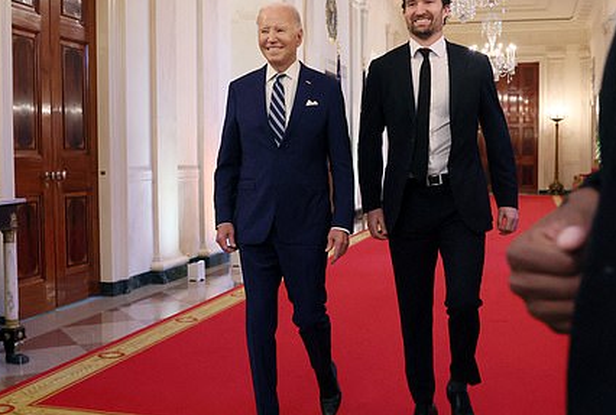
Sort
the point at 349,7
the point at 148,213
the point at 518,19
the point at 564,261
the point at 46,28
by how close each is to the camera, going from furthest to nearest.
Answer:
the point at 518,19, the point at 349,7, the point at 148,213, the point at 46,28, the point at 564,261

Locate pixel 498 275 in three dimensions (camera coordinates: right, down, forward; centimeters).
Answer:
(171, 61, 759)

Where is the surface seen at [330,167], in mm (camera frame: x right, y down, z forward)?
(85, -153, 3204)

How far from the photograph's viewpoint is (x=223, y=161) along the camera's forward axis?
10.5ft

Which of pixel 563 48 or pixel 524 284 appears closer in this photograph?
pixel 524 284

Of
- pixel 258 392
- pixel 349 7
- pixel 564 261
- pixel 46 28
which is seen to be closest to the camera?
pixel 564 261

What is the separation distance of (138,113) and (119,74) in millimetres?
417

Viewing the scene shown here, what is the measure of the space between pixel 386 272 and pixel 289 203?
191 inches

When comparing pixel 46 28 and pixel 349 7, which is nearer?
pixel 46 28

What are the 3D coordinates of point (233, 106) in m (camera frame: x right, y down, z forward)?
(-0.28, -0.38, 3.19)

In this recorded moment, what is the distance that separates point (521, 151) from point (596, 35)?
423cm

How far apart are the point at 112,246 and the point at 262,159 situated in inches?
156

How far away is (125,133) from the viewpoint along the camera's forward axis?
22.7 ft

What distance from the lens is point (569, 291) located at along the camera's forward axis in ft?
2.27

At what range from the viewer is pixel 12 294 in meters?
4.70

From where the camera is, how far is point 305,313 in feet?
10.4

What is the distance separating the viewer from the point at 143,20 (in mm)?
7186

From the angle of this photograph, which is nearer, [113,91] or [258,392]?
[258,392]

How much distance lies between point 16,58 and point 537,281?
559 centimetres

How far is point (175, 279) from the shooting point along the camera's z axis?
7.60 m

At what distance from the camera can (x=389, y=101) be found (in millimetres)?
3158

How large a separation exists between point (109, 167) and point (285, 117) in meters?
3.95

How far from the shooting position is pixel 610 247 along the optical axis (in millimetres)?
628
